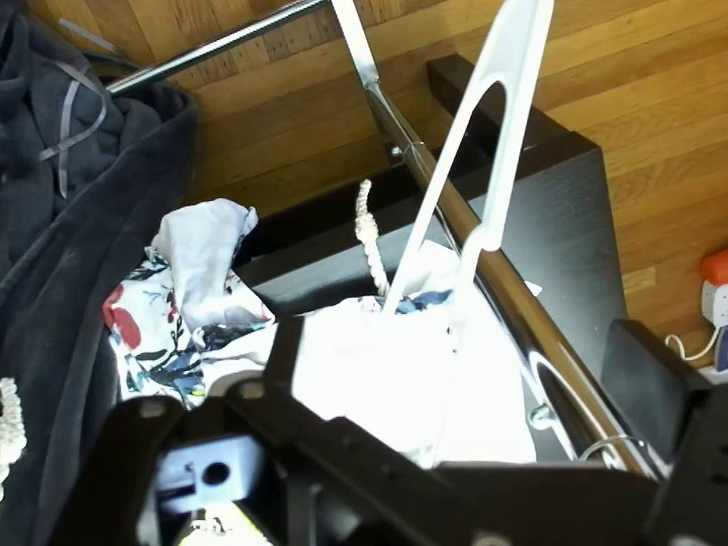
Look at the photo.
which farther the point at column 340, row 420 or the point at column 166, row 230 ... The point at column 166, row 230.
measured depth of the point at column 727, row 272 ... 106 cm.
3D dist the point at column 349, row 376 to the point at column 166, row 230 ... 24 cm.
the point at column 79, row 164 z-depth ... 73 cm.
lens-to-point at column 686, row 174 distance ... 103 cm.
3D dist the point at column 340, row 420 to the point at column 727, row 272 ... 118 cm.
